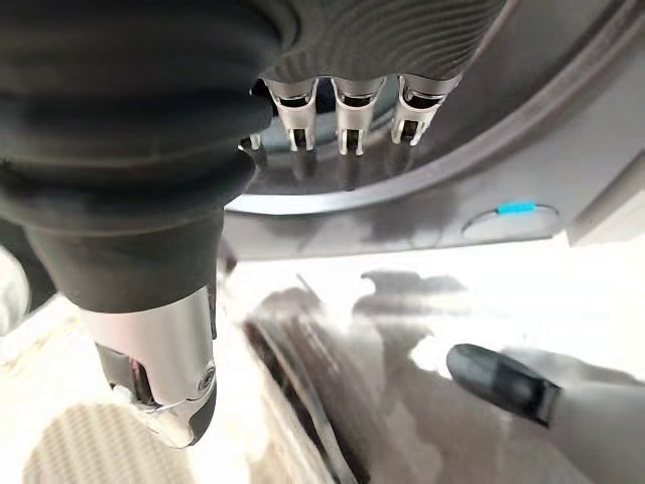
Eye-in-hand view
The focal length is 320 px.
Operator: How far off is the spot at <582, 313> from whoever took this picture?
Robot: 19.5 inches.
Operator: What's the distance between the spot at <148, 259> and the spot at <582, 313>?
Robot: 25.1 inches.
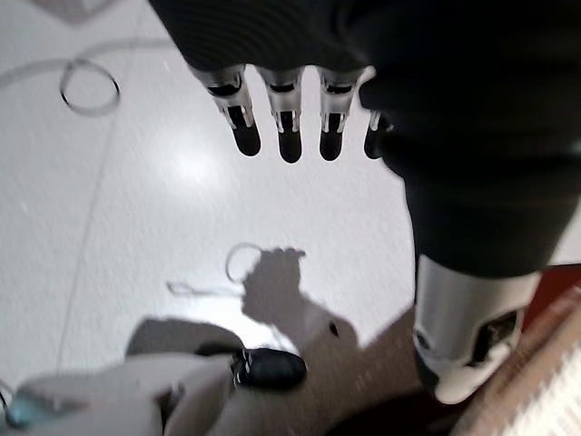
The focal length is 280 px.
Operator: How far off is the spot at <444, 339> from whoever took this picture?
Robot: 3.0 inches.
Operator: What's the distance between the spot at <489, 323> and the spot at <460, 333>?
Robot: 0.3 inches.
